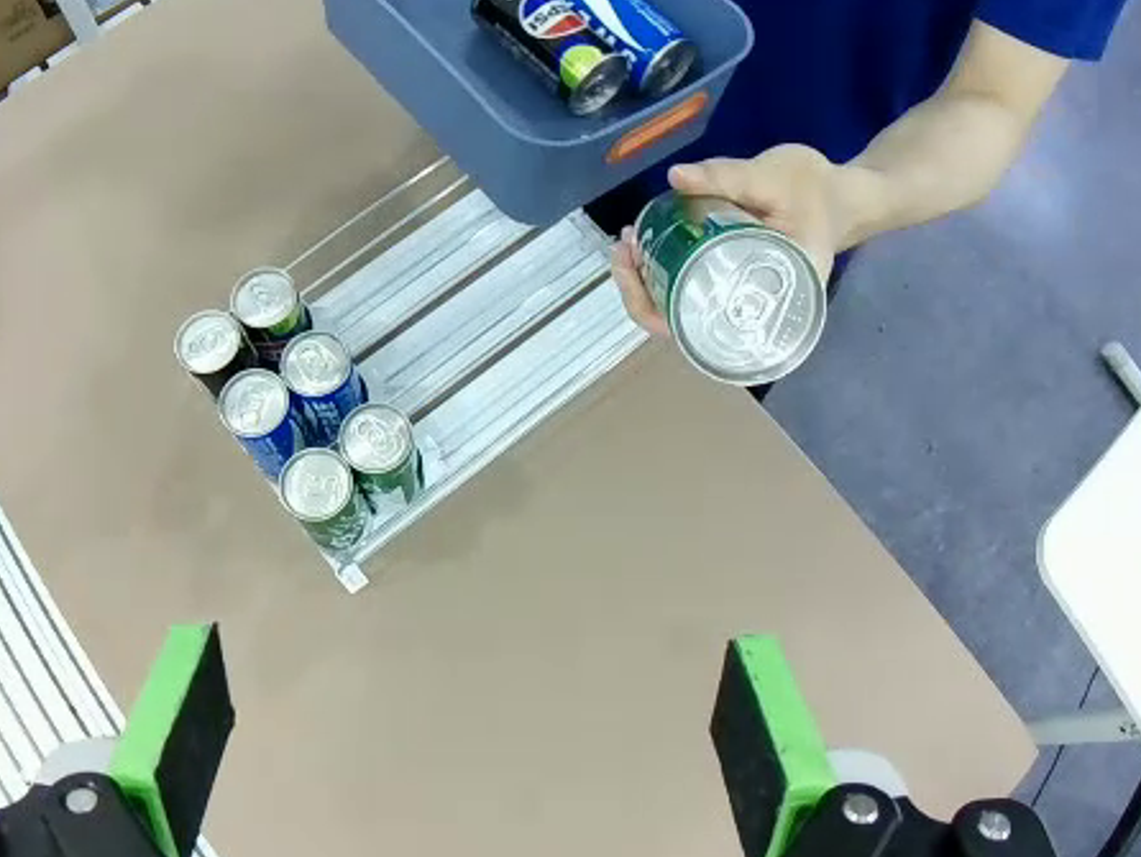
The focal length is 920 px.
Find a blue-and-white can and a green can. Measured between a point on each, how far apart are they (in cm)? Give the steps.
Blue-and-white can: pixel (318, 372), depth ≈ 65.4 cm
Green can: pixel (323, 500), depth ≈ 62.4 cm
Offset in the image plane ≈ 8.8 cm
Depth offset = 65.4 − 62.4 = 3.0 cm
Straight-line distance = √(offset in the image plane² + depth offset²) = √(8.8² + 3.0²) = 9.3 cm
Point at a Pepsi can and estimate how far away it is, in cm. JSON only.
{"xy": [630, 26], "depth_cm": 57.8}
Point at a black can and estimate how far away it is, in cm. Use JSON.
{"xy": [518, 8], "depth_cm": 58.6}
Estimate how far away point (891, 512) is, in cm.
167.4
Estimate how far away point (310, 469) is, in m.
0.631
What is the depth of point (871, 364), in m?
1.770
